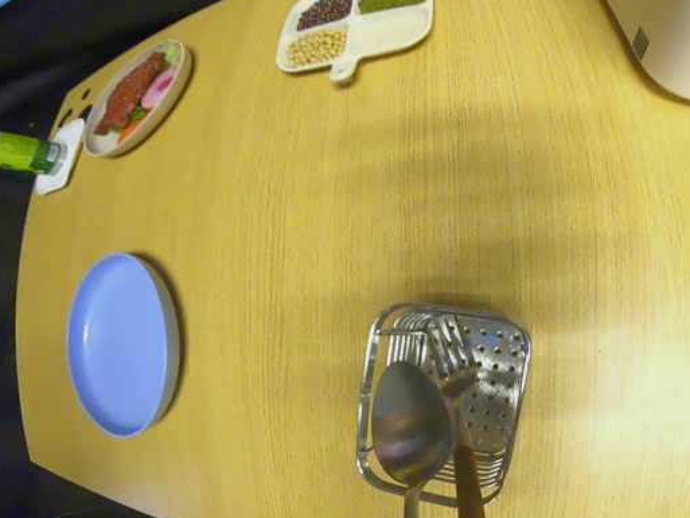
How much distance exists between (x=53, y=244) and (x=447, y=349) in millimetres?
644

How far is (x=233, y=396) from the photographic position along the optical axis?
1.186 ft

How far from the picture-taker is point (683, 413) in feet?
0.624

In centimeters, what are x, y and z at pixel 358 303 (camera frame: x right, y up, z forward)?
(1.0, -3.7, 31.8)

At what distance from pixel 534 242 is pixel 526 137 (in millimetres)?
90

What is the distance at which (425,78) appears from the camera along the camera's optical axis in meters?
0.336

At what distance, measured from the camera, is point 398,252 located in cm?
31.1

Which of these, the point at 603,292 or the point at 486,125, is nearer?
the point at 603,292

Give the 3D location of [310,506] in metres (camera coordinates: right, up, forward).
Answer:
(-0.036, -0.226, 0.305)

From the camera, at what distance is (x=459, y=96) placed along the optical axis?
317 millimetres

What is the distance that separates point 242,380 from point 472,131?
29.3cm

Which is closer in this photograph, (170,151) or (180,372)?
(180,372)

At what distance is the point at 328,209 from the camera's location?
13.75 inches

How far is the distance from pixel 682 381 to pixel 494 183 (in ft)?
0.629

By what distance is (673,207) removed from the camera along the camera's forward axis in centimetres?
22.4

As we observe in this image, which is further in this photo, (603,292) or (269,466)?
(269,466)

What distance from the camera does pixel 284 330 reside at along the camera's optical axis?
0.346 m
